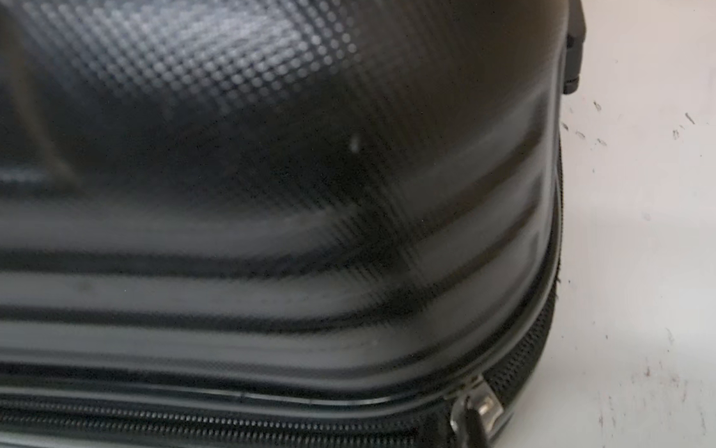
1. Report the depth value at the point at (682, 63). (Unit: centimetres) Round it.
34 centimetres
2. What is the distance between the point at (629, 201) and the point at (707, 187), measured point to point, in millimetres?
56 millimetres
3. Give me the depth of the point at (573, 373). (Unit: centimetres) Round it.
21 centimetres
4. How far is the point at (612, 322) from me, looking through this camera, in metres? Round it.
0.22 metres
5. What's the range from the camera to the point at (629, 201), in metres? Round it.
0.26 metres
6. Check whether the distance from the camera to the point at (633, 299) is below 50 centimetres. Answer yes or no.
yes
